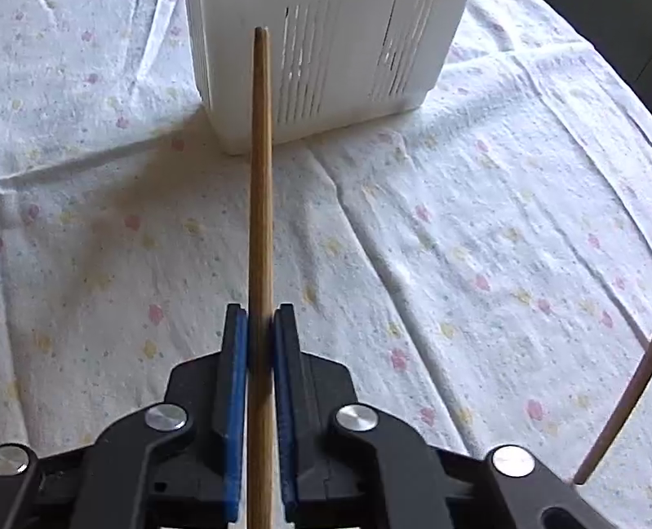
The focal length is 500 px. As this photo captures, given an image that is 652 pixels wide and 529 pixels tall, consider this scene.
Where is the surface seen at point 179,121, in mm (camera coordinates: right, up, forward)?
(-83, 81, 269)

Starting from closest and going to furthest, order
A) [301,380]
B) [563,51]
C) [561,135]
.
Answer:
[301,380] < [561,135] < [563,51]

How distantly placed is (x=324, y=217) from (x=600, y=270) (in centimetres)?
16.6

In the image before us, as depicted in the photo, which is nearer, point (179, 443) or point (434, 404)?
point (179, 443)

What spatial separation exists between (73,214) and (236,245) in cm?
8.7

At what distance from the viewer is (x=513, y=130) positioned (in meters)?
0.303

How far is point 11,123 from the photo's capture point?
25.5 centimetres

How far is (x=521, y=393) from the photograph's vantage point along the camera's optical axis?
226mm

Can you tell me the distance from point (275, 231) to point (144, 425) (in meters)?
0.173

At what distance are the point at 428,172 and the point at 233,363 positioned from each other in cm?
20.6

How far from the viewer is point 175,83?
0.283 metres

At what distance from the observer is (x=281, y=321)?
115 mm

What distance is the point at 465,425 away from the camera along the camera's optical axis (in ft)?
0.709

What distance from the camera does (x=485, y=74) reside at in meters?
0.312

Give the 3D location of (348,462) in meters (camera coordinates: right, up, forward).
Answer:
(0.004, -0.033, 0.079)

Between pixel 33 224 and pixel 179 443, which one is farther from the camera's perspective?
pixel 33 224

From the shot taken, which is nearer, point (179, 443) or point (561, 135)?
point (179, 443)

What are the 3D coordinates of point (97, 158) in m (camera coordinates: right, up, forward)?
(-0.124, 0.056, 0.249)

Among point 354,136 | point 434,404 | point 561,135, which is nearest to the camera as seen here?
point 434,404

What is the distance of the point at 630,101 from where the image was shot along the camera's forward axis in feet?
1.105

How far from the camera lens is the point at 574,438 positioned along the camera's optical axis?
218 millimetres

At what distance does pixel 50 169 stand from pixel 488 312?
24.2cm
